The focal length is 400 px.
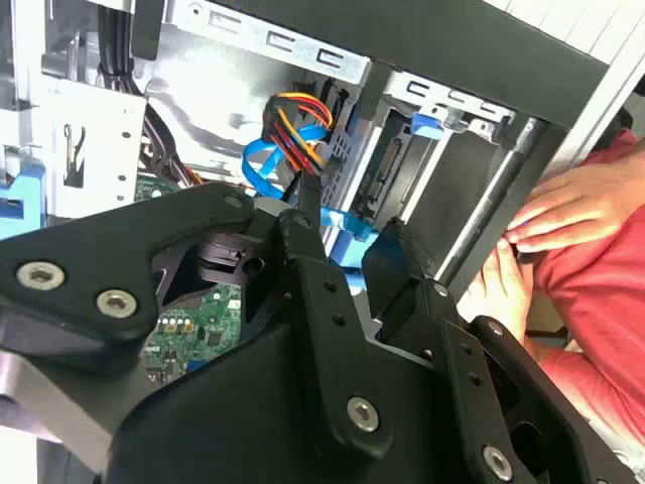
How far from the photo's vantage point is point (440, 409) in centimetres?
7.8

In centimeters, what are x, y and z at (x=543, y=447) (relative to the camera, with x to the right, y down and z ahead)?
(4.9, 4.6, 8.8)

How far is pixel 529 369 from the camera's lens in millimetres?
102

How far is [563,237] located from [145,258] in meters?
0.498

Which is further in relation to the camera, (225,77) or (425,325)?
(225,77)

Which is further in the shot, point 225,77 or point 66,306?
point 225,77

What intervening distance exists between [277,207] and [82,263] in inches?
2.76

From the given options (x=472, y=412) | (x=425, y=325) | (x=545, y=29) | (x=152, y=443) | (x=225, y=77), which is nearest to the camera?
(x=152, y=443)

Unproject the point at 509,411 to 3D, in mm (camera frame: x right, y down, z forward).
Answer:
(47, 43, 99)

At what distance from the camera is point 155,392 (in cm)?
6.1

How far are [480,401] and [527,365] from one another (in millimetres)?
35

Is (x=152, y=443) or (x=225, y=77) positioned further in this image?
(x=225, y=77)

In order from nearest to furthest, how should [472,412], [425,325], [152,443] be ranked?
[152,443] → [472,412] → [425,325]

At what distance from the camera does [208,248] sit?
0.108 meters

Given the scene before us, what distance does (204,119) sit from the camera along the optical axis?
348mm

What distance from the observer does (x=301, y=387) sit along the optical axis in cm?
7.0

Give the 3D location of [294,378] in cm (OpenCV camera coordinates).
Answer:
(-0.5, 2.5, 7.2)

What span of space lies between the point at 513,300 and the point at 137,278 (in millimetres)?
551

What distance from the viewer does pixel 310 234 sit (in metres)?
0.117

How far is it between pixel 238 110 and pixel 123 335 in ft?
1.044

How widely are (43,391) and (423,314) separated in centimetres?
8.5

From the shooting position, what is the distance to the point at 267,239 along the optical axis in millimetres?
118

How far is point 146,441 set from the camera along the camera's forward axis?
0.053m
